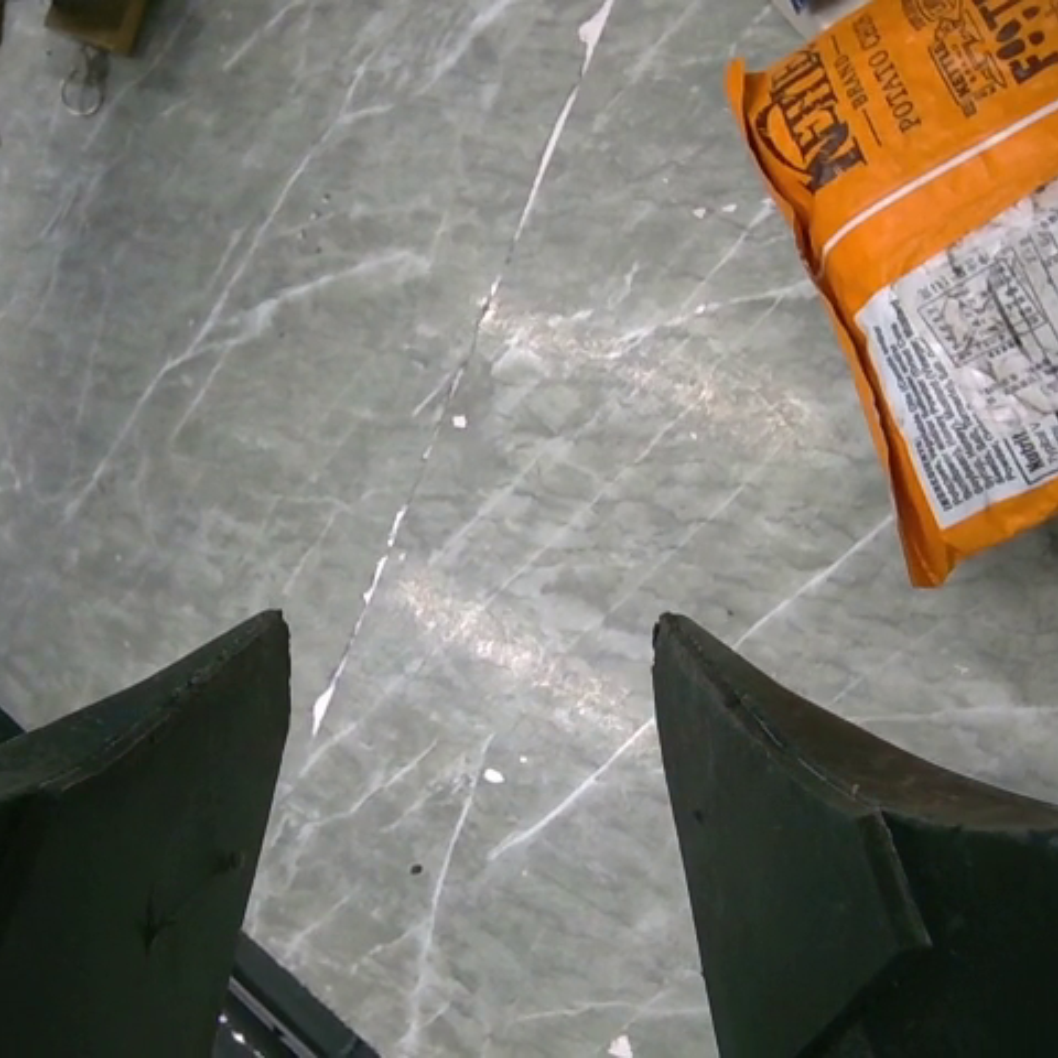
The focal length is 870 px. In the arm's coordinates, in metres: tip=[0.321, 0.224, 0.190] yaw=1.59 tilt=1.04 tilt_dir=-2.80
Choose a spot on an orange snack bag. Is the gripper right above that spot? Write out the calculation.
Orange snack bag: pixel (977, 159)
Going straight down, the gripper lands at: (727, 614)
Error right in the picture: about 0.082 m
Error up in the picture: about 0.114 m
Picture right, in the arm's axes = (cos(yaw), sin(yaw)) = (cos(1.59), sin(1.59)) = (-0.019, 1.000)
Picture up, in the arm's axes = (-sin(yaw), cos(yaw)) = (-1.000, -0.019)
Move = error right * picture right + error up * picture up = 0.082 * (-0.019, 1.000) + 0.114 * (-1.000, -0.019) = (-0.116, 0.080) m
New position = tip + move = (0.321, 0.224) + (-0.116, 0.080) = (0.205, 0.304) m
Length of the move = sqrt((-0.116)^2 + 0.080^2) = 0.141 m
Lined up (within 0.02 m)? 0.141 >= 0.02, so no
